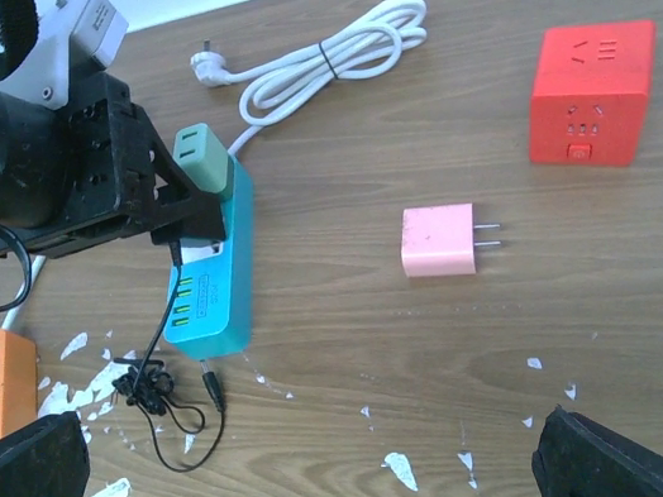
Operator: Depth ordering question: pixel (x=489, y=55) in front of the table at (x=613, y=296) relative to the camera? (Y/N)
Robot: N
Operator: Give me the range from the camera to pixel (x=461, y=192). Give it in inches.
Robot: 13.5
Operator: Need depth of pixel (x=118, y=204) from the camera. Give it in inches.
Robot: 8.3
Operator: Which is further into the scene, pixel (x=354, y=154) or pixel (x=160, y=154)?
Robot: pixel (x=354, y=154)
